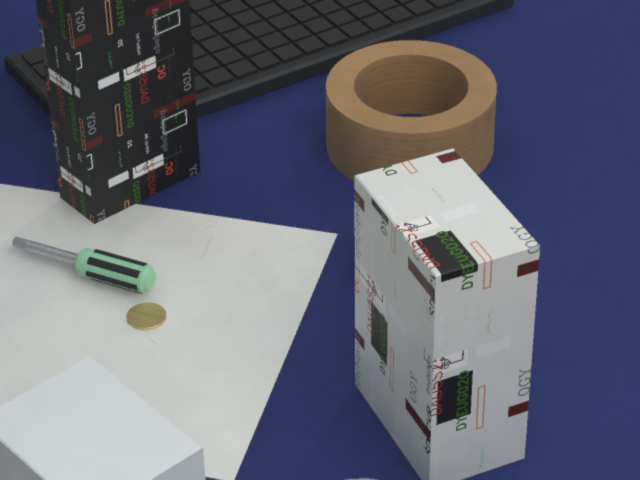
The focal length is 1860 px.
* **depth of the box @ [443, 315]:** 36.5 inches
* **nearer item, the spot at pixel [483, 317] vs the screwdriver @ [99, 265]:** the spot at pixel [483, 317]
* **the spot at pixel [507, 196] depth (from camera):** 47.7 inches
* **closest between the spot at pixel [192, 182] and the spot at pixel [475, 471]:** the spot at pixel [475, 471]
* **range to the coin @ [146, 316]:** 43.9 inches
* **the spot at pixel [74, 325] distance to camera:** 43.9 inches
